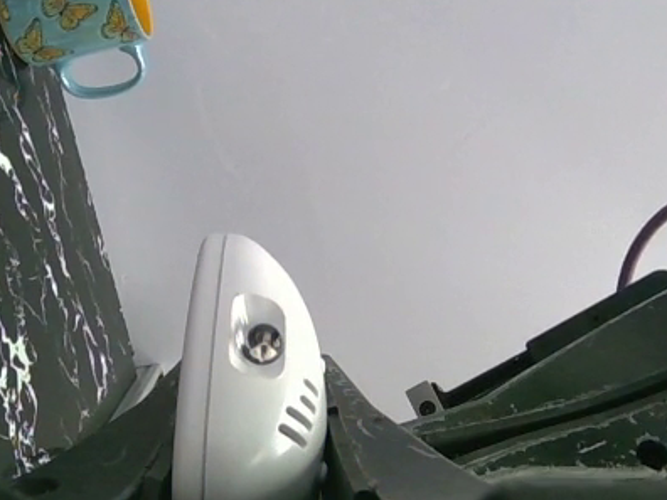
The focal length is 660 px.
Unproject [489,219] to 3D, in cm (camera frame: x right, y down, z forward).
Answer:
(17.6, -3.4, 77.4)

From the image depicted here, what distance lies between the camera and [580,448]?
0.168 meters

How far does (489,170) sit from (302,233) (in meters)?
0.221

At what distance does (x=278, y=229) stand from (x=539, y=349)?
23.00 inches

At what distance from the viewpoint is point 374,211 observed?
2.514 feet

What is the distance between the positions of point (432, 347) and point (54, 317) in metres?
0.450

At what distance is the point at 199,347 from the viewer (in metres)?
0.082

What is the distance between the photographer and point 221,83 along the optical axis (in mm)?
729

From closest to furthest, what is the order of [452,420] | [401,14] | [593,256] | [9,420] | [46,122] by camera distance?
[452,420], [9,420], [46,122], [401,14], [593,256]

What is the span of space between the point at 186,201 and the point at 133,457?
0.693 m

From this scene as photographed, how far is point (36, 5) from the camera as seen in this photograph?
1.741ft

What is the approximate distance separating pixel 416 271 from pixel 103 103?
40.8 centimetres

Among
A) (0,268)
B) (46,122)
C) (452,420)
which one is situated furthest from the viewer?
(46,122)

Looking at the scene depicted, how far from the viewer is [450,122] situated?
0.749 m

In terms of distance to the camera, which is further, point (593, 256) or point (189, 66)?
point (593, 256)

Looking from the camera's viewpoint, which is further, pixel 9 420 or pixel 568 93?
pixel 568 93

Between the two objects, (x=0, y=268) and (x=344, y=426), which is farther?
(x=0, y=268)

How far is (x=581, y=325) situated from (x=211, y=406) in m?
0.151

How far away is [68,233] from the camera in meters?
0.599

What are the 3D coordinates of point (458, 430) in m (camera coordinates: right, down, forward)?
(0.031, 0.045, 0.164)

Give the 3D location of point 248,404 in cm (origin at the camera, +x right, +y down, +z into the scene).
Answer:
(-1.0, 1.9, 7.8)

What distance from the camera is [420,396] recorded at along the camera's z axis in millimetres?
233

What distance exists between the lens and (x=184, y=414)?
7.7 centimetres
